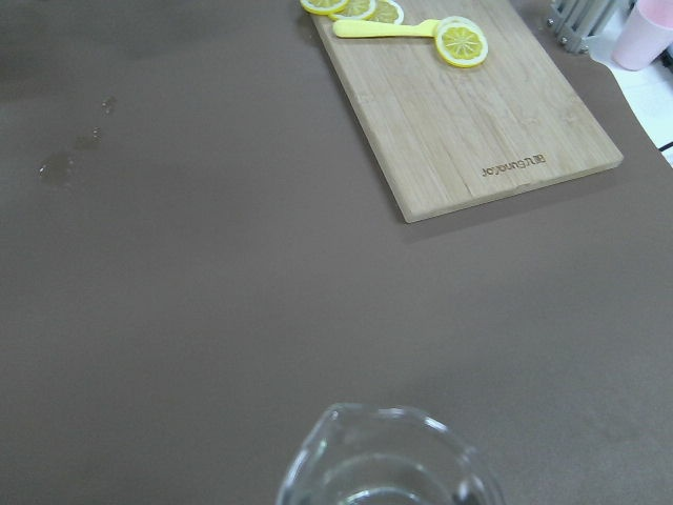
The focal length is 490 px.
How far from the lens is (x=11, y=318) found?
0.382m

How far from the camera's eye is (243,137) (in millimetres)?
484

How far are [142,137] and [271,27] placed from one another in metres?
0.205

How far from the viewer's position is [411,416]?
1.223ft

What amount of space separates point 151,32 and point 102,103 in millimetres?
113

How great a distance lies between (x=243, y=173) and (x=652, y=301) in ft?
1.291

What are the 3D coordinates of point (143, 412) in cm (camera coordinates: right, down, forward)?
(-14.3, 11.9, 35.8)

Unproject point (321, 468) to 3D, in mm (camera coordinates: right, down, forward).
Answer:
(-12, 156, 347)

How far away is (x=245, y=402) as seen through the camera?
36.8cm

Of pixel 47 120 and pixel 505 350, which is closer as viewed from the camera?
pixel 505 350

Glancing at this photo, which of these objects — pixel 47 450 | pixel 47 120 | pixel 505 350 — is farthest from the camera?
pixel 47 120

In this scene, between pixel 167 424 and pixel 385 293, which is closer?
pixel 167 424

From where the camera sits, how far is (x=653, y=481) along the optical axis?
36.6 cm

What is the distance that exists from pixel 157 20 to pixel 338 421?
0.478 m

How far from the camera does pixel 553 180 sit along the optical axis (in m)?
0.474

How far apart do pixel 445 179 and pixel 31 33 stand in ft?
1.547

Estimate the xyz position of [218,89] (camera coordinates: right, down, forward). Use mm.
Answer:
(-125, -169, 510)

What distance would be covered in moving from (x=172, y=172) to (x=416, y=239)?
0.777 feet

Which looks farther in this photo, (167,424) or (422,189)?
(422,189)

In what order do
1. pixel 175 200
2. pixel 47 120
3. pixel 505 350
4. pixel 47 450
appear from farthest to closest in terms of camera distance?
pixel 47 120, pixel 175 200, pixel 505 350, pixel 47 450

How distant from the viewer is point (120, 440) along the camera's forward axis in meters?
0.348

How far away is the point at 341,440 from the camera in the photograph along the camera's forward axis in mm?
358

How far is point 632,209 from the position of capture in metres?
0.482
